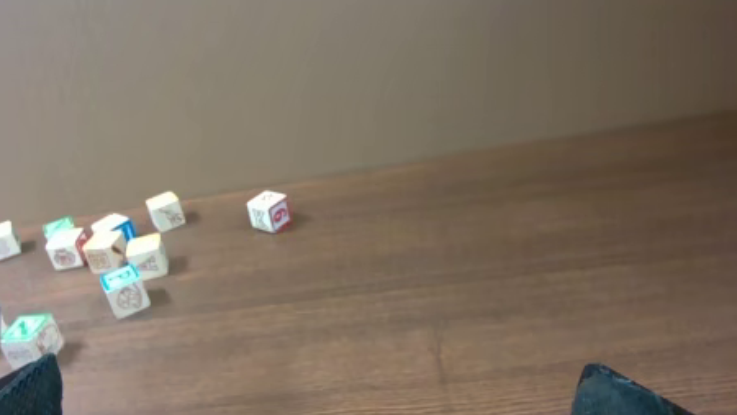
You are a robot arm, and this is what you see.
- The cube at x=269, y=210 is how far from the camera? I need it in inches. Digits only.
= 20.5
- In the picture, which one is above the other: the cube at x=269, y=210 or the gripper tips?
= the cube at x=269, y=210
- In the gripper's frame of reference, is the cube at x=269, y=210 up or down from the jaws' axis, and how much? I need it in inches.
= 6.3 down
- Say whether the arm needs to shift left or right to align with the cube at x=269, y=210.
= left
